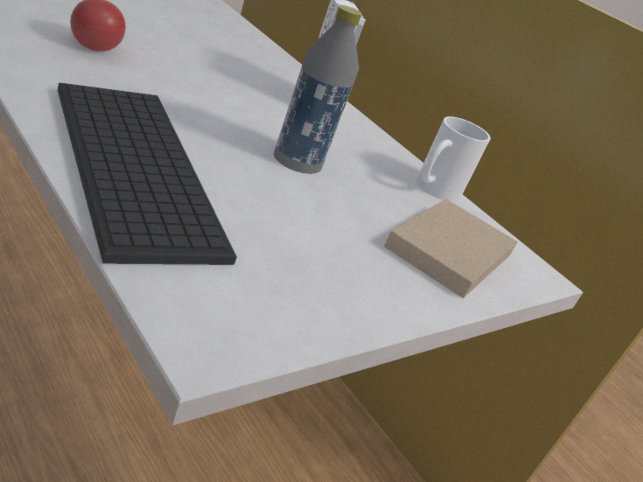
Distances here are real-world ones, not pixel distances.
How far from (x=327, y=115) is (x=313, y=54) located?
7.7 centimetres

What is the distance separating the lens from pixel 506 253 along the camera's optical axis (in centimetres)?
86.5

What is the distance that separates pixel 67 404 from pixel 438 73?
1022 mm

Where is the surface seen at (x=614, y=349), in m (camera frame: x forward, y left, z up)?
(1.174, -0.499, -0.185)

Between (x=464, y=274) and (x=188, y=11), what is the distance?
842mm

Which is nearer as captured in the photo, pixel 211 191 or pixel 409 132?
pixel 211 191

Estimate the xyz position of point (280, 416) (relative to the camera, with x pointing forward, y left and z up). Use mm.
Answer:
(1567, 94, -403)

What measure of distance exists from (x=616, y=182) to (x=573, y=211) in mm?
91

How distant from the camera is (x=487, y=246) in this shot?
0.86m

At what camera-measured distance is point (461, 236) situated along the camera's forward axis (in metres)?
0.85

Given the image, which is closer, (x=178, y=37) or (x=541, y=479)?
(x=178, y=37)

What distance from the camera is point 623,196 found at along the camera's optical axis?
113.6 cm

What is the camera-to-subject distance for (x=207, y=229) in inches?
27.42

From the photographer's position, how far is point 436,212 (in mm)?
890

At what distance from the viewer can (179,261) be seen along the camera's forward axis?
2.155 ft

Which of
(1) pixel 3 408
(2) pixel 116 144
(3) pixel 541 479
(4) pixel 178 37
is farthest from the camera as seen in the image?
(3) pixel 541 479

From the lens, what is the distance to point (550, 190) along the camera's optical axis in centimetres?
123.7
